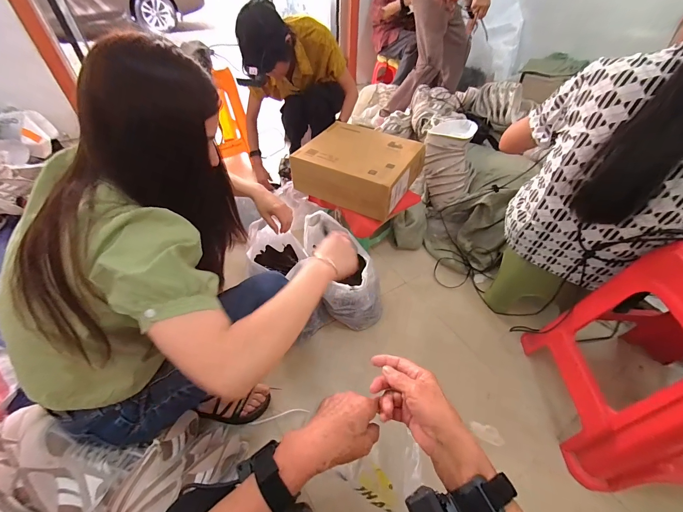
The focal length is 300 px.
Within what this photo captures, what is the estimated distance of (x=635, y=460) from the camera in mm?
612

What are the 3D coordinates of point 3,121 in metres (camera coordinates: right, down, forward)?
(-1.774, -0.709, 1.580)

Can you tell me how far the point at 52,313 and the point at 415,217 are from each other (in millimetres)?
1069

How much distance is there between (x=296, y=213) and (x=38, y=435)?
97.5 centimetres

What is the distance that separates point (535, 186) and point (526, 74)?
2.10 metres

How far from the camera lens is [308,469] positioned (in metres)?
0.31

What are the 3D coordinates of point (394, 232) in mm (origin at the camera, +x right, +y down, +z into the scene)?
(215, -95, 1214)

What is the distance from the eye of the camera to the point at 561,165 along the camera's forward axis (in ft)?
2.22

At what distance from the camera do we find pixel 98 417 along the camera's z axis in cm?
56.3

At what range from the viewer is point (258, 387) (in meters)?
0.80

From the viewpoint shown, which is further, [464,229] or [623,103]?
[464,229]

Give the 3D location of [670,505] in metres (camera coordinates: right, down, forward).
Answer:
(0.727, 0.550, 0.665)

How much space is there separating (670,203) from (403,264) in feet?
2.31

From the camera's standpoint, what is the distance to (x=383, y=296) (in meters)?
1.03

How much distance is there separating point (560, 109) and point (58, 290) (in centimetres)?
101.4

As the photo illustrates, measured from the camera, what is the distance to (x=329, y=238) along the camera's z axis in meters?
0.56

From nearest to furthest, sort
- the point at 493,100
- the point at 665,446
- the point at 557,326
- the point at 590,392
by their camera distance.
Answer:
the point at 665,446 < the point at 590,392 < the point at 557,326 < the point at 493,100

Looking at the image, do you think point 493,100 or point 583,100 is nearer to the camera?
point 583,100

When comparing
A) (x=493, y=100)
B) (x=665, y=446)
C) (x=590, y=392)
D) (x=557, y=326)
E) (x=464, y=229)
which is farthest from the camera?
(x=493, y=100)

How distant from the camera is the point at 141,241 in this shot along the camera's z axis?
411 millimetres

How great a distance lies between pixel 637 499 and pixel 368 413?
31.67 inches

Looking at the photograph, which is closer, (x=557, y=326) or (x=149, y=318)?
(x=149, y=318)

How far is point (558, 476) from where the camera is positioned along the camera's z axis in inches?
28.12
